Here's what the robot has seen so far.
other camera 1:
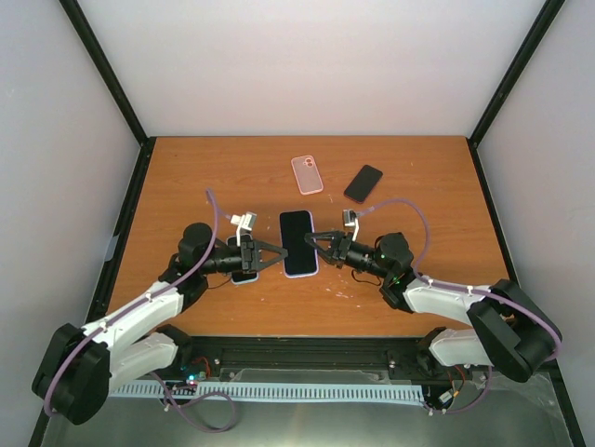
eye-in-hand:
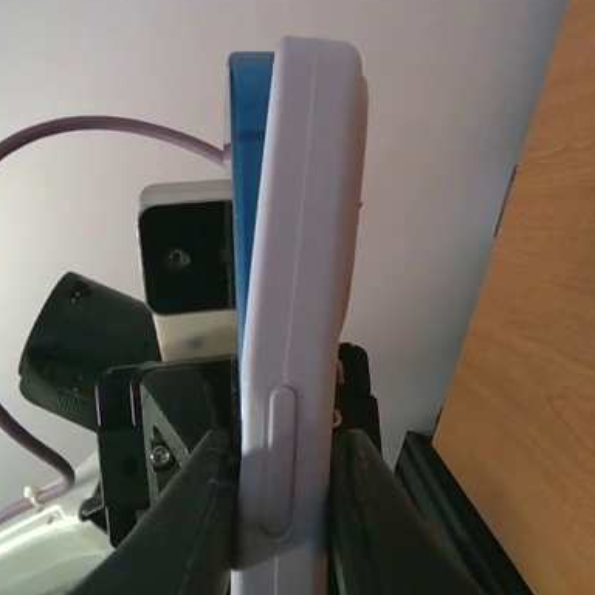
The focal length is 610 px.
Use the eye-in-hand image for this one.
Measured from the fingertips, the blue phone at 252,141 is 0.049 m away.
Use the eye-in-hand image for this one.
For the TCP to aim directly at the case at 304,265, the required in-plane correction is 0.002 m to the right and 0.037 m up.
